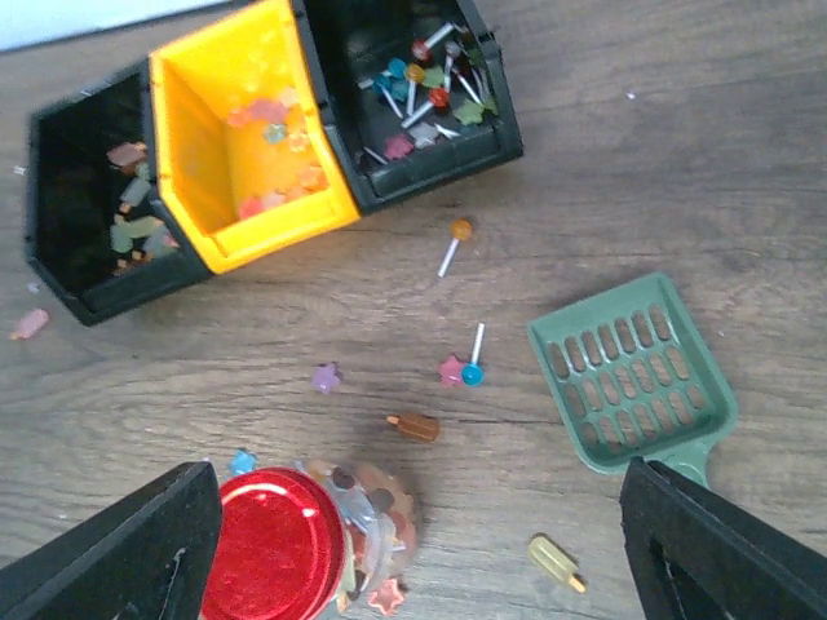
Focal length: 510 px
Prompt: Move the jaws to point at the red lid @ (279, 554): how far each way?
A) left 54 millimetres, up 99 millimetres B) left 54 millimetres, down 99 millimetres C) right 54 millimetres, down 99 millimetres D) right 54 millimetres, up 99 millimetres
Response: B)

Prompt: Move the jaws to point at the jar: how far each way?
A) left 40 millimetres, up 92 millimetres B) left 40 millimetres, down 92 millimetres C) right 40 millimetres, up 92 millimetres D) right 40 millimetres, down 92 millimetres
Response: B)

Prompt: How far must the end effector move forward until its tips are level with the red lid @ (279, 554)?
A) 18 millimetres B) 65 millimetres C) 122 millimetres D) 35 millimetres
Response: B)

Prompt: Left or right of the claw is the purple star @ (326, 380)?
A) right B) left
Response: B)

Prompt: Question for the scene: gripper goes 300 millimetres ahead in its facing direction — is the purple star @ (326, 380) still beyond it?
A) No B) Yes
Response: A)

